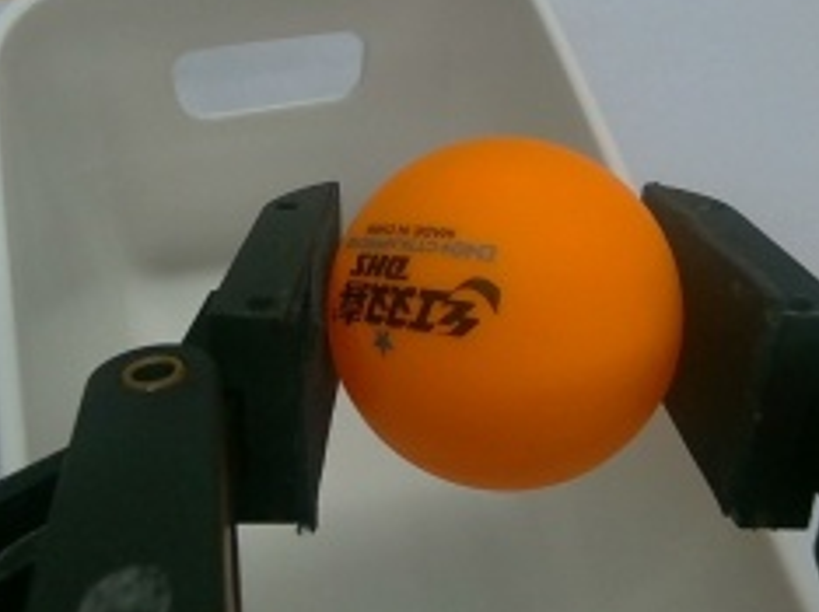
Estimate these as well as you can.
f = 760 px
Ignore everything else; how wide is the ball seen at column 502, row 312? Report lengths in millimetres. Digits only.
40
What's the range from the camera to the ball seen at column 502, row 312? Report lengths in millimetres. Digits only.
79
